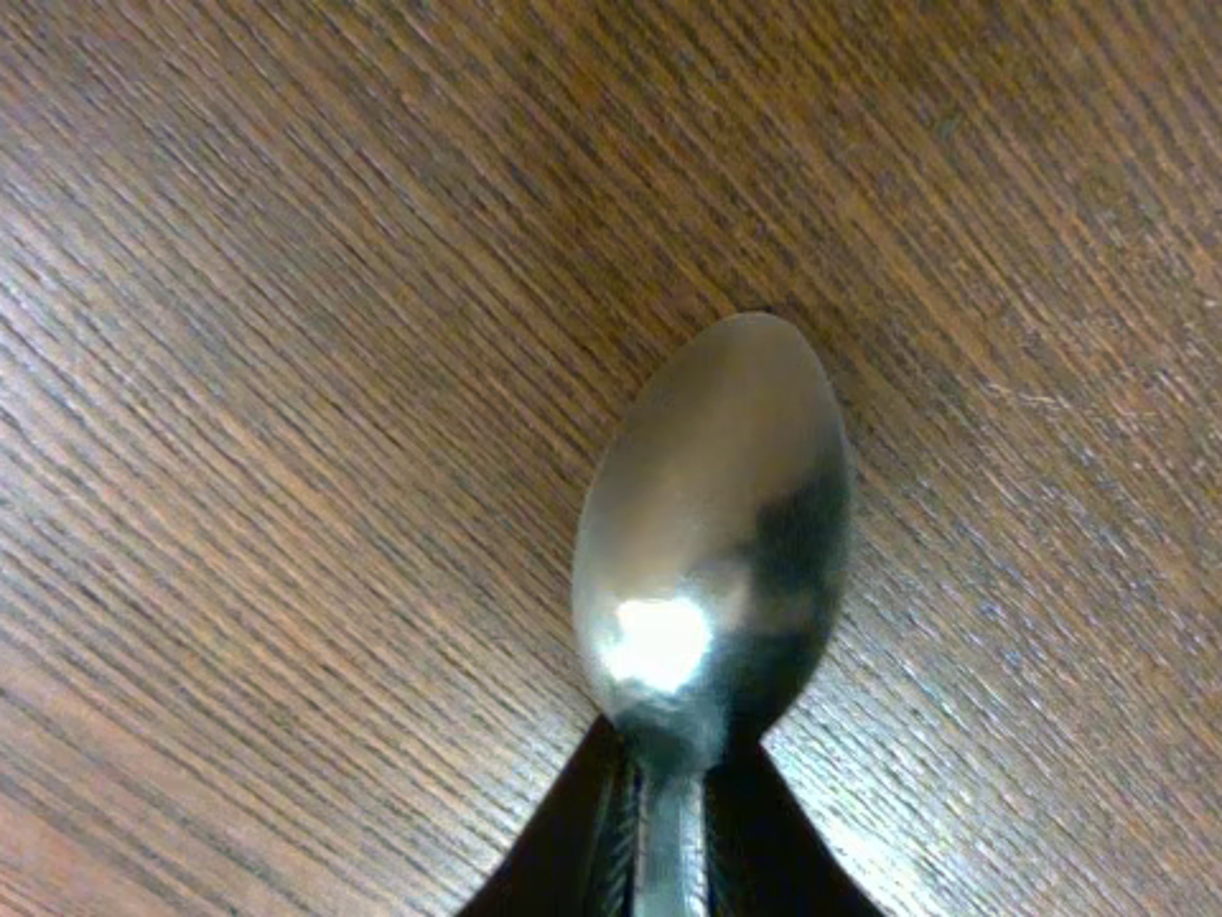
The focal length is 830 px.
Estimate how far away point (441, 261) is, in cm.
7.9
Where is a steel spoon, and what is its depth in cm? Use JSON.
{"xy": [716, 505], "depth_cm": 7.6}
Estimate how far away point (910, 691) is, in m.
0.095
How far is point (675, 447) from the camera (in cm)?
7.8
